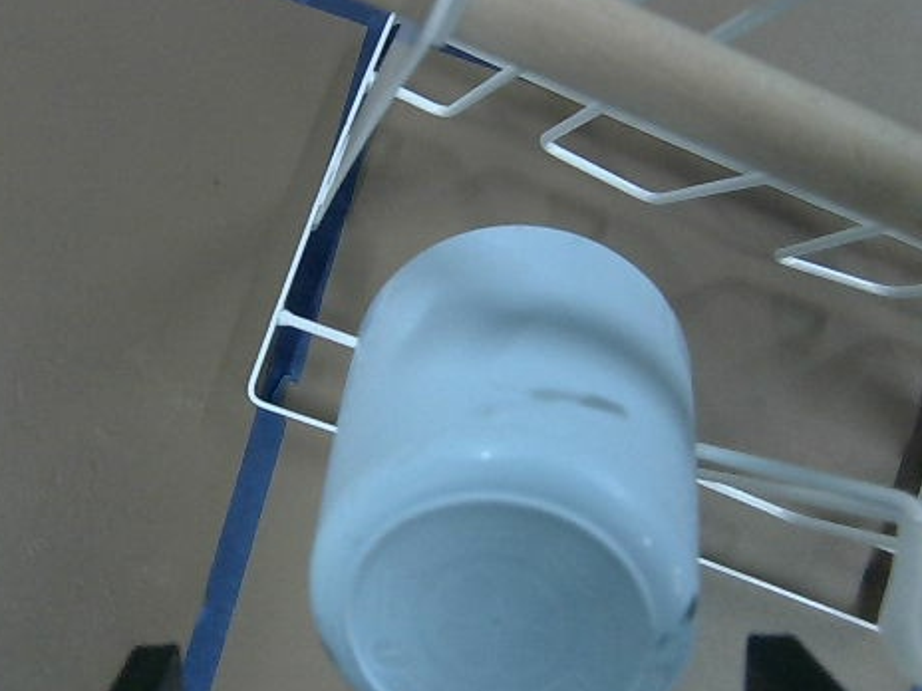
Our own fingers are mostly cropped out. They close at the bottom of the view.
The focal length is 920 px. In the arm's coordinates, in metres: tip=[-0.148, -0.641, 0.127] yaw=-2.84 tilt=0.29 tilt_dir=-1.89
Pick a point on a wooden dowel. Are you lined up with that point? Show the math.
Wooden dowel: pixel (706, 50)
Going straight down, the gripper lands at: (457, 660)
Gap right in the image ≈ 0.022 m
Gap up in the image ≈ 0.087 m
Image right, in the arm's axes = (cos(yaw), sin(yaw)) = (cos(-2.84), sin(-2.84)) = (-0.955, -0.297)
Image up, in the arm's axes = (-sin(yaw), cos(yaw)) = (0.297, -0.955)
Move = gap right · image right + gap up · image up = 0.022 · (-0.955, -0.297) + 0.087 · (0.297, -0.955) = (0.005, -0.090) m
Target = tip + move = (-0.148, -0.641) + (0.005, -0.090) = (-0.143, -0.731) m
Length of the move = √(0.005² + (-0.090)²) = 0.090 m
Lined up (within 0.02 m)? 0.090 ≥ 0.02, so no
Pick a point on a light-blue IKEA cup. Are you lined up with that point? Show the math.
Light-blue IKEA cup: pixel (515, 509)
Going straight down, the gripper lands at: (457, 660)
Gap right in the image ≈ -0.001 m
Gap up in the image ≈ 0.028 m
Image right, in the arm's axes = (cos(yaw), sin(yaw)) = (cos(-2.84), sin(-2.84)) = (-0.955, -0.297)
Image up, in the arm's axes = (-sin(yaw), cos(yaw)) = (0.297, -0.955)
Move = gap right · image right + gap up · image up = -0.001 · (-0.955, -0.297) + 0.028 · (0.297, -0.955) = (0.009, -0.026) m
Target = tip + move = (-0.148, -0.641) + (0.009, -0.026) = (-0.139, -0.667) m
Length of the move = √(0.009² + (-0.026)²) = 0.028 m
Lined up (within 0.02 m)? 0.028 ≥ 0.02, so no
